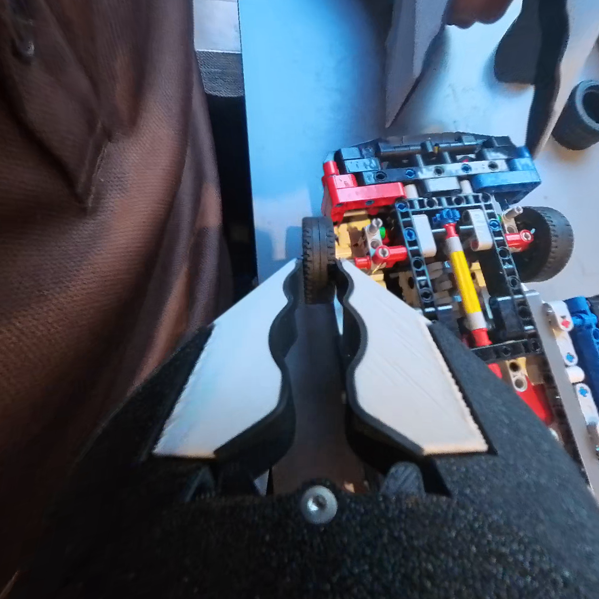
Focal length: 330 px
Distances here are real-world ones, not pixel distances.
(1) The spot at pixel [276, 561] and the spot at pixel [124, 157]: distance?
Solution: 0.157 metres.
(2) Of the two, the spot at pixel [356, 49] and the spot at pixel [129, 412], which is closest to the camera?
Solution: The spot at pixel [129, 412].
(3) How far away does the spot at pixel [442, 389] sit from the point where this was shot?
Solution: 0.075 metres.
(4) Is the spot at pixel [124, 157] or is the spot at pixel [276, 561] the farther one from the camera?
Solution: The spot at pixel [124, 157].
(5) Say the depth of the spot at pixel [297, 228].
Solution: 0.207 metres.
